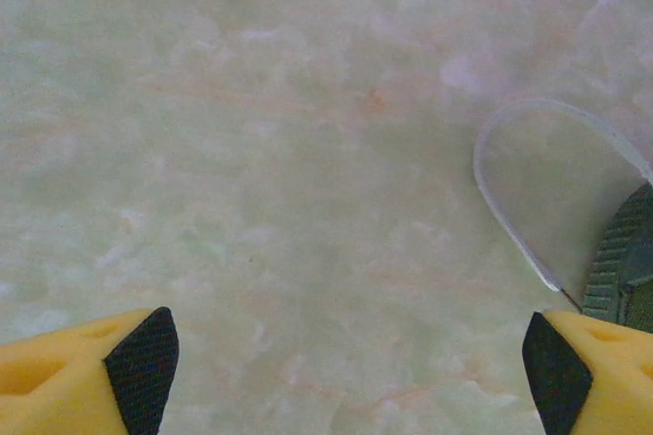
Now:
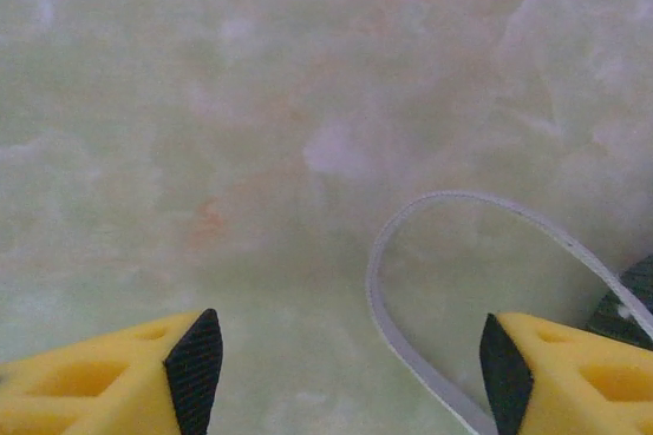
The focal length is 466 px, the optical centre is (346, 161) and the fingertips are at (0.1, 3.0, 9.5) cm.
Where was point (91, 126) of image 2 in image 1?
[311, 29]
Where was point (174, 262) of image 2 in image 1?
[349, 122]
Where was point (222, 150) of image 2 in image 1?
[390, 59]
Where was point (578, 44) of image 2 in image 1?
[630, 38]
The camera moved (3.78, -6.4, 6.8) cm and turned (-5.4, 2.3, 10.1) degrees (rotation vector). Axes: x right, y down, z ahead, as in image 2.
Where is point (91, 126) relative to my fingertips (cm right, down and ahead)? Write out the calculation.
Same point in image 1: (311, 29)
Lens distortion: small
With the camera's turn undone = (311, 29) rotated by (5.4, -2.3, -10.1) degrees = (263, -10)
Shift in x = 263 - 91 = 172 px
Pixels from centre = 263 - 346 = -83 px
Depth = (focal length * move right - pixels from centre * move ahead) / shift = (466 * 3.78 - (-83) * 6.8) / 172 = (1761.48 - (-564.4)) / 172 = 2325.88 / 172 = 13.5 cm
Right of the camera = (x - centre x) * depth / focal length = (91 - 346) * 13.5 / 466 = -7.4 cm
Down from the camera = (y - centre y) * depth / focal length = (126 - 161) * 13.5 / 466 = -1.0 cm
Offset = (right, down, depth) - fingertips = (-7.4, -1.0, 13.5) - (0.1, 3.0, 9.5) = (-7.5, -4.0, 4.0) cm
If I closed now, would that point be between the fingertips? no
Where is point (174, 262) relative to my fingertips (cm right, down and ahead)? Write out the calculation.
Same point in image 1: (349, 122)
Lens distortion: small
With the camera's turn undone = (349, 122) rotated by (5.4, -2.3, -10.1) degrees = (319, 79)
Shift in y = 79 - 262 = -183 px
Pixels from centre = 79 - 161 = -82 px
Depth = (focal length * move down - pixels from centre * move ahead) / shift = (466 * (-6.4) - (-82) * 6.8) / (-183) = (-2982.4 - (-557.6)) / (-183) = -2424.8 / (-183) = 13.3 cm
Right of the camera = (x - centre x) * depth / focal length = (174 - 346) * 13.3 / 466 = -4.9 cm
Down from the camera = (y - centre y) * depth / focal length = (262 - 161) * 13.3 / 466 = 2.9 cm
Offset = (right, down, depth) - fingertips = (-4.9, 2.9, 13.3) - (0.1, 3.0, 9.5) = (-5.0, -0.1, 3.8) cm
If I closed now, would that point be between the fingertips? no
